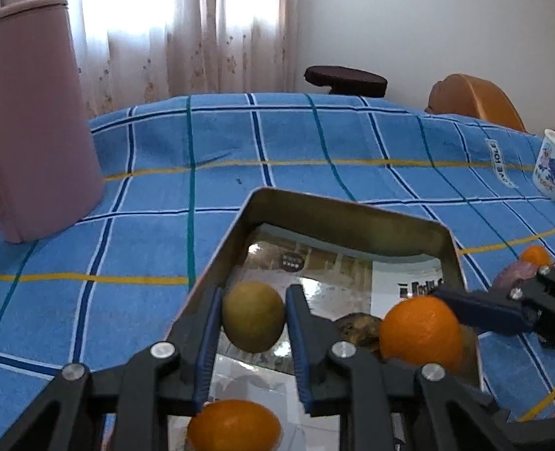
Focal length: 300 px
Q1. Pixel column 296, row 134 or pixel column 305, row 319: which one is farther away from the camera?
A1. pixel column 296, row 134

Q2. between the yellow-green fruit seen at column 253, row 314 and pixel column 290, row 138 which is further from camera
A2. pixel column 290, row 138

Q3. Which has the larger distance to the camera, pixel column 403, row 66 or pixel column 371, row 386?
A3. pixel column 403, row 66

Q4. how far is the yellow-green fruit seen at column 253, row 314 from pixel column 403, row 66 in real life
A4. 256.9 centimeters

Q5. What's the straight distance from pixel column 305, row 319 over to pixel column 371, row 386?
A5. 3.6 centimeters

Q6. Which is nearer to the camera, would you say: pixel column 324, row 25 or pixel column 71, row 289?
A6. pixel column 71, row 289

